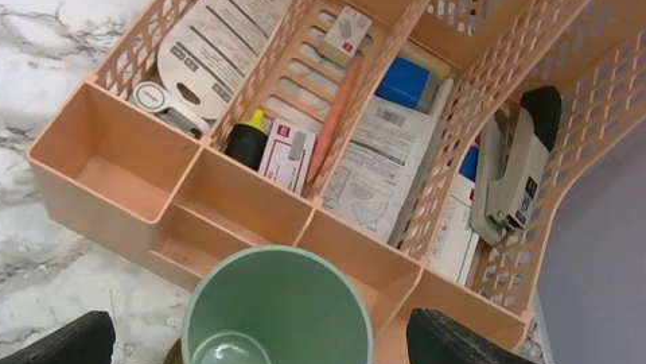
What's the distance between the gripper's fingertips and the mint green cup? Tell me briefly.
0.179m.
